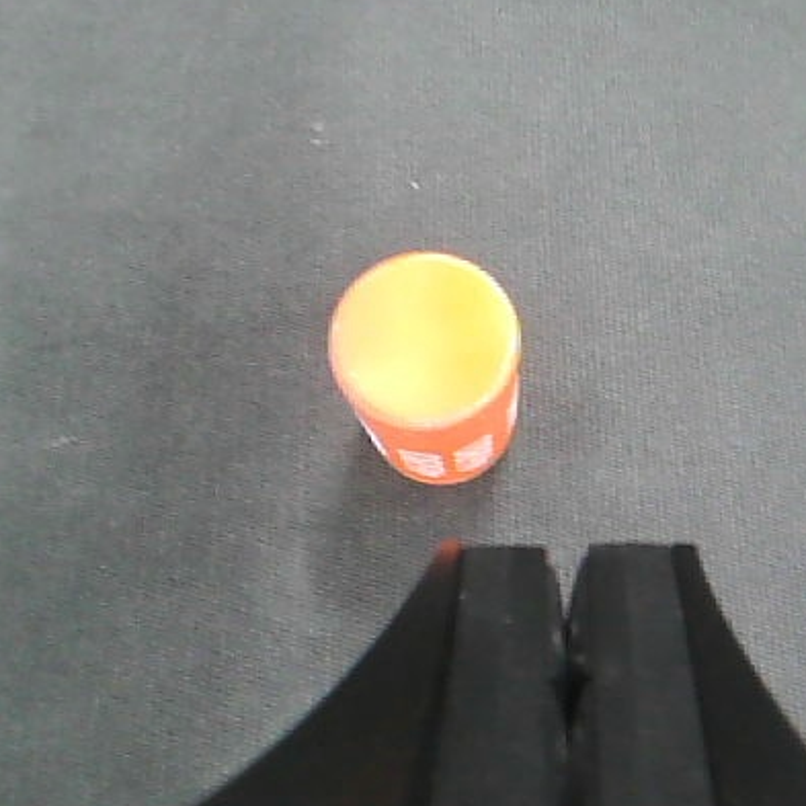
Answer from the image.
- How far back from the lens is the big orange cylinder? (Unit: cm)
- Roughly 24.4 centimeters.
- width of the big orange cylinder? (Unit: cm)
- Roughly 4.4 centimeters.
